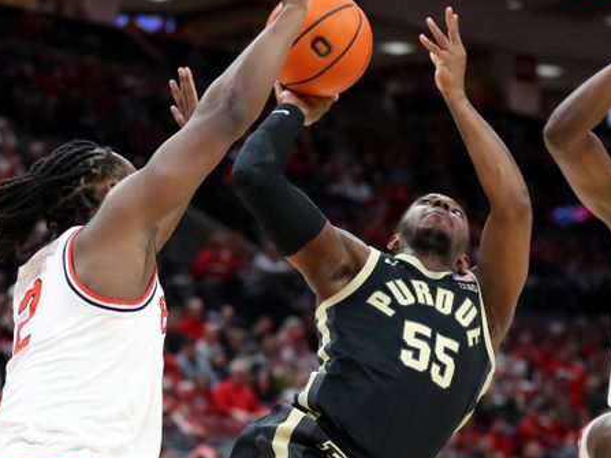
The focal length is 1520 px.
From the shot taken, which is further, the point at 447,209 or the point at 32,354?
the point at 447,209

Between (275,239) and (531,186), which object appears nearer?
(275,239)

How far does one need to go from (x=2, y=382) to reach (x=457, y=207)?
28.1ft

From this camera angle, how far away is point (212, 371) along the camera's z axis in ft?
49.3

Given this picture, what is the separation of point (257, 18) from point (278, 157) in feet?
80.6

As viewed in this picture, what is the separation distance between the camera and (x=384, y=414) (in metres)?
4.75

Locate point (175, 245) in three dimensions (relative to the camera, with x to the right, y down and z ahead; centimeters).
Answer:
(-166, 21, 1958)

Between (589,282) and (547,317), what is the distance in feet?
4.30

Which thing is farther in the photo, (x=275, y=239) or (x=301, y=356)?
(x=301, y=356)

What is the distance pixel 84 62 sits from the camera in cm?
2236

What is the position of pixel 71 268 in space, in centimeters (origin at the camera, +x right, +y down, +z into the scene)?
(-64, 11, 418)

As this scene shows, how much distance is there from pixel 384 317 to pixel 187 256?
48.0 feet

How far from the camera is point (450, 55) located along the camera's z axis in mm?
5178

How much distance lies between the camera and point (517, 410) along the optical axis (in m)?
17.7

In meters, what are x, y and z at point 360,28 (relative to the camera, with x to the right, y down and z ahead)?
(0.18, -0.68, 5.10)

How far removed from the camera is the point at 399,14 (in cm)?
2818

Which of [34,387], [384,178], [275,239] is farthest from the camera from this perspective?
[384,178]

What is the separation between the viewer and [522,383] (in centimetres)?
1849

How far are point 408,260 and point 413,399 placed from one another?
0.53 metres

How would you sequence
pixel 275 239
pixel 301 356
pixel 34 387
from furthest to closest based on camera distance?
pixel 301 356, pixel 275 239, pixel 34 387

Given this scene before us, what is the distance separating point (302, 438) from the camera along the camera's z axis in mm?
4760

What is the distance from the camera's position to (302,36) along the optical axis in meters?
4.95

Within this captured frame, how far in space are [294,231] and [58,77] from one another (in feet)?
56.3
